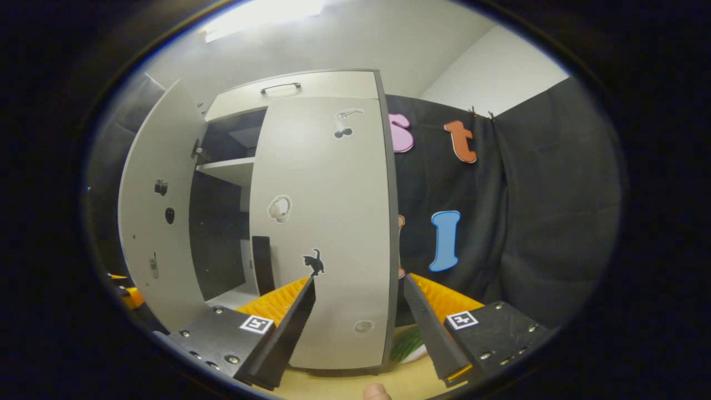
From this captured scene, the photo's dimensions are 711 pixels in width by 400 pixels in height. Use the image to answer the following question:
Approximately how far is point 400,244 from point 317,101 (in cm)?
64.0

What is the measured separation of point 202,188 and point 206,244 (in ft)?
0.599

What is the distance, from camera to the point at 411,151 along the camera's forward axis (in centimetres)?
72.4

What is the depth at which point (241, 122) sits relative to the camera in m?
0.392

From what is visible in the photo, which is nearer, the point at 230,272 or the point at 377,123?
the point at 377,123

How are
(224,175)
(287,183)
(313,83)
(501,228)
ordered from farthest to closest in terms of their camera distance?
(501,228)
(224,175)
(313,83)
(287,183)

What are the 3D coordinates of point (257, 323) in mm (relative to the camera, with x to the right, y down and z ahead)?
(-51, 69, 61)

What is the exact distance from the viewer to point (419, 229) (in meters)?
0.705

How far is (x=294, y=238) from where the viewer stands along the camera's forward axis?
30.8cm

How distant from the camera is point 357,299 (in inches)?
11.86

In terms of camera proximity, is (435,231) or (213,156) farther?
(435,231)

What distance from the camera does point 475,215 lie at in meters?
0.729

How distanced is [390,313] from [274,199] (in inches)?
13.66

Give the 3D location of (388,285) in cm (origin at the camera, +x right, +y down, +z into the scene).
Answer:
(6.2, 17.7, 30.8)

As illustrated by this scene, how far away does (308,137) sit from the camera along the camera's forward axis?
33.6cm

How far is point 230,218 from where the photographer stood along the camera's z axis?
533 millimetres

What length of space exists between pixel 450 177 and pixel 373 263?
2.070 feet

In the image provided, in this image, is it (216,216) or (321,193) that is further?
(216,216)

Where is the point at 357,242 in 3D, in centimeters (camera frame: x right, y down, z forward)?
(0.2, 7.9, 31.8)

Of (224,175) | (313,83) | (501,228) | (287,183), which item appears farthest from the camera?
(501,228)

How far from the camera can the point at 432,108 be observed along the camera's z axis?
777mm

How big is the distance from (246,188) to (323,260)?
52.2 centimetres

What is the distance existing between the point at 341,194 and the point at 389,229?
0.115 m
